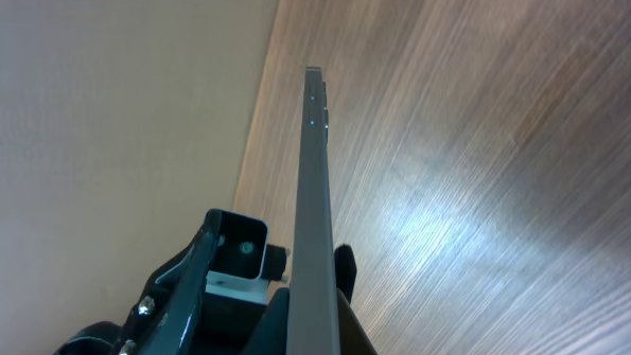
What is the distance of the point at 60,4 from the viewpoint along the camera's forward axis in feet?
1.152

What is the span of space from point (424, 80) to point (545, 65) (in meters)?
0.111

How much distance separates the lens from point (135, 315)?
0.149 m

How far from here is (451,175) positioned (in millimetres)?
362

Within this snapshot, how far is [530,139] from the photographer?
11.85 inches

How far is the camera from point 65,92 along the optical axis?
0.404 metres

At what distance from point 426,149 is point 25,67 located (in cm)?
44.5

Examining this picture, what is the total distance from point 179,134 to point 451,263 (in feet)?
1.424

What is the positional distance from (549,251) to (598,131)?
109 mm

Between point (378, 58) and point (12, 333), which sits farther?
point (12, 333)

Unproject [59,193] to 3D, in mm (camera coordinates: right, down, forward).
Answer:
(-361, 22, 477)

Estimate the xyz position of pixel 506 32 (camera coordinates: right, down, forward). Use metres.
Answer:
(0.167, -0.127, 0.300)

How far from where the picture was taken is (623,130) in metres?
0.256

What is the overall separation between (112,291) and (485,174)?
2.301 ft

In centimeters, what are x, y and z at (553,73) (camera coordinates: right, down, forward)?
(19.4, -8.5, 28.1)

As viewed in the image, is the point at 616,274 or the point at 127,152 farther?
the point at 127,152

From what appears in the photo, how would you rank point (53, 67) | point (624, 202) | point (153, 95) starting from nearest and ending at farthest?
point (624, 202) → point (53, 67) → point (153, 95)

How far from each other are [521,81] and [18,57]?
0.497 metres

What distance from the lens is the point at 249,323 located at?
17.5 cm

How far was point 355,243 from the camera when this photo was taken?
1.590 ft

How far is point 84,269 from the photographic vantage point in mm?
593

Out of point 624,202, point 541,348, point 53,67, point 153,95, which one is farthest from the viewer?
point 153,95

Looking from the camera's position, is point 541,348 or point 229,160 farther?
point 229,160
